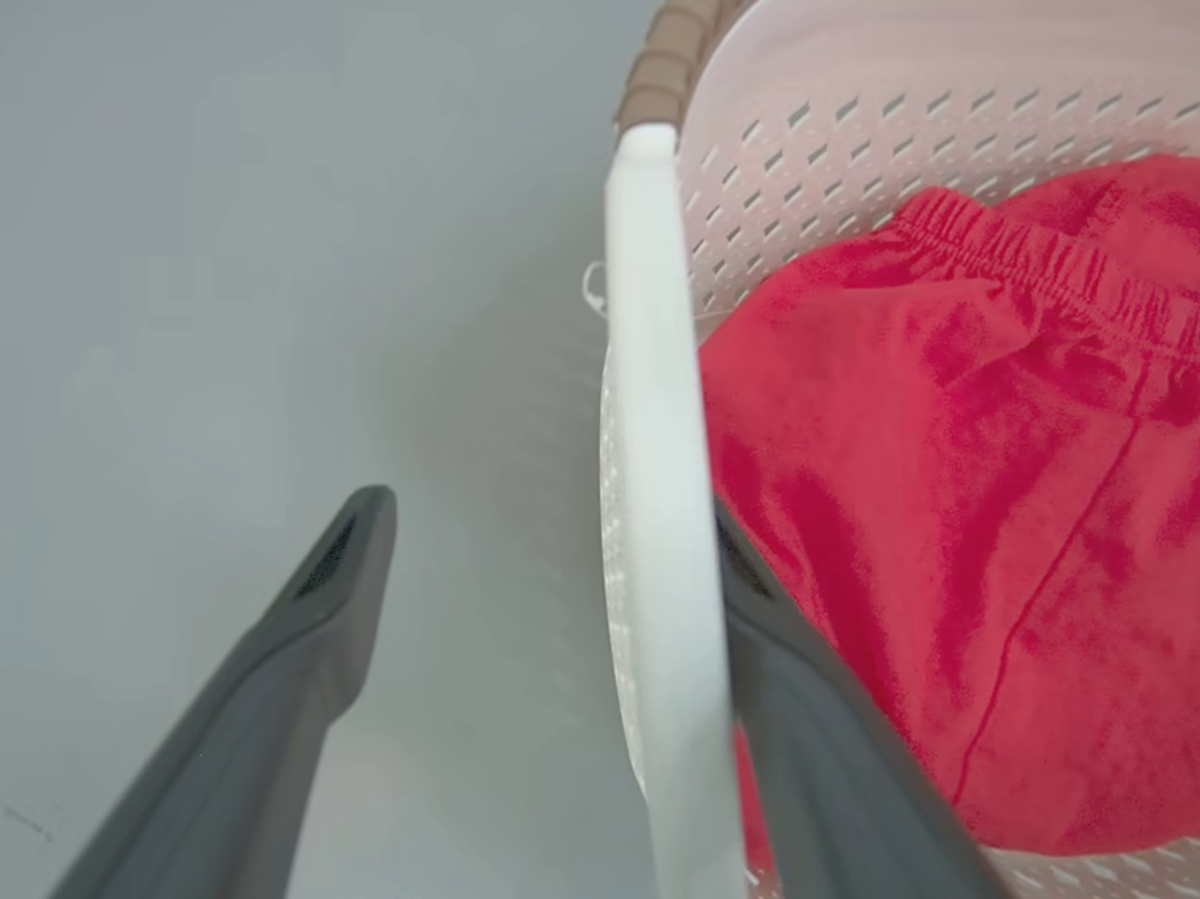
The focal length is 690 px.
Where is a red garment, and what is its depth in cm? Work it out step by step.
Pixel: (1059, 417)
Endpoints: (1037, 188), (1107, 850)
Span in the image = √((1107 − 1037)² + (850 − 188)²) = 666 px
Actual span ≈ 16.4 cm
Depth = focal length × actual span / span in the image = 690 × 16.4 / 666 = 17.0 cm
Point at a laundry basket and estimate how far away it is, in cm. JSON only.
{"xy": [935, 109], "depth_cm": 15.4}
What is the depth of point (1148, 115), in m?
0.159
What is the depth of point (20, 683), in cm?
21.7
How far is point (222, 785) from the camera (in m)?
0.063
